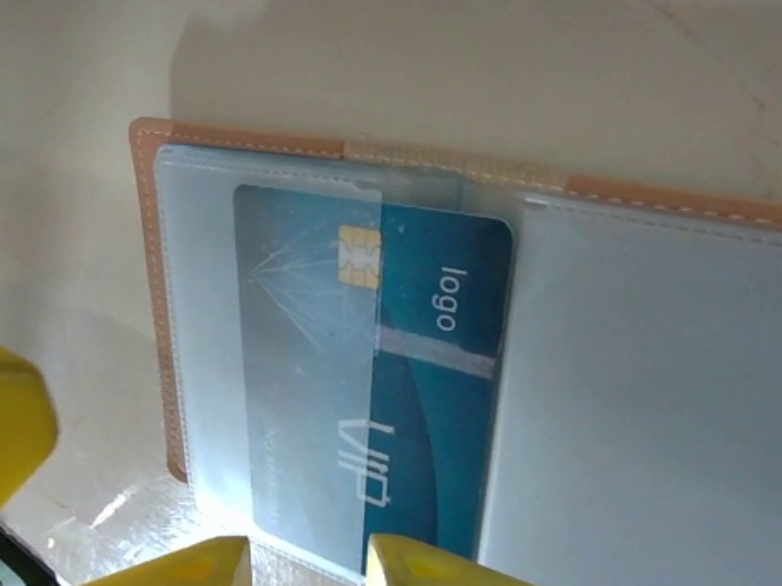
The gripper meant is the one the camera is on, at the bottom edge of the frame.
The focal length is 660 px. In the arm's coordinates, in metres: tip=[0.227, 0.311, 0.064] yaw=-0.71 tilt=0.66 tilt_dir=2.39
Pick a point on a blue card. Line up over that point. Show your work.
Blue card: at (413, 393)
Where the gripper would land: (435, 448)
Offset right in the image ≈ -0.006 m
Offset up in the image ≈ 0.010 m
Image right, in the arm's axes = (cos(yaw), sin(yaw)) = (cos(-0.71), sin(-0.71)) = (0.758, -0.652)
Image up, in the arm's axes = (-sin(yaw), cos(yaw)) = (0.652, 0.758)
Move = offset right * image right + offset up * image up = -0.006 * (0.758, -0.652) + 0.010 * (0.652, 0.758) = (0.002, 0.011) m
Target = tip + move = (0.227, 0.311) + (0.002, 0.011) = (0.229, 0.322) m
Distance to move = sqrt(0.002^2 + 0.011^2) = 0.011 m
Lined up before the move (within 0.02 m)? 0.011 < 0.02, so yes
